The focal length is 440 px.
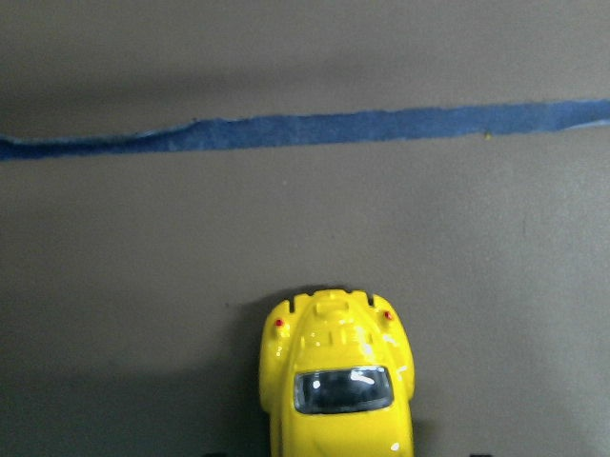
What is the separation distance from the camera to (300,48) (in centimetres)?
13.7

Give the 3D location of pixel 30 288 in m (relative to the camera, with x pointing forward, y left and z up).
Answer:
(0.140, 0.088, -0.019)

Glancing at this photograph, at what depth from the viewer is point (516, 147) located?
14.5 cm

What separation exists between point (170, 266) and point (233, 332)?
0.100 feet

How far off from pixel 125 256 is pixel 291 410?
0.234 ft

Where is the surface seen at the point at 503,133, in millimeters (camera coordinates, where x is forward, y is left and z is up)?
(144, -65, 31)

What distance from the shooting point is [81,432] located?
0.147 meters

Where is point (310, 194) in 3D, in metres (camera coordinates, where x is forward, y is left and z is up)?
(0.143, -0.001, 0.011)

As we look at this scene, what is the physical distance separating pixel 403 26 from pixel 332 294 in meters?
0.087

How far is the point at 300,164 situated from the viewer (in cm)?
14.1

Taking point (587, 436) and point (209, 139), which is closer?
point (209, 139)

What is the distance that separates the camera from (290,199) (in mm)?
142

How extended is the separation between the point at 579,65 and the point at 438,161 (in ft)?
0.183

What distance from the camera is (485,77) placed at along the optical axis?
0.465 ft

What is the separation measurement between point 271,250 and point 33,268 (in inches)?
2.97

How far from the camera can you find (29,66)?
13.3 centimetres

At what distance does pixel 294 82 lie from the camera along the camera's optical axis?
0.138 metres

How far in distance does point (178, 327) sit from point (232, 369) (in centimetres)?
2.3

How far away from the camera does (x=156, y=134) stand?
0.137 m
